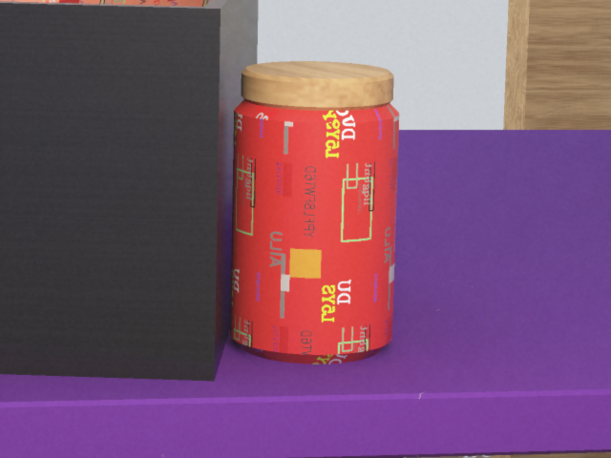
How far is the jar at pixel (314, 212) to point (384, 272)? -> 5.0 centimetres
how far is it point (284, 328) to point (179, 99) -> 12.6 centimetres
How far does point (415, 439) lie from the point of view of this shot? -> 103.9 centimetres
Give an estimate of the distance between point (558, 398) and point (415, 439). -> 6.8 centimetres
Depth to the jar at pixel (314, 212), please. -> 106.5 centimetres
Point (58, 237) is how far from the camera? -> 104.0 centimetres
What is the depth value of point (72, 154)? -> 103.2 centimetres
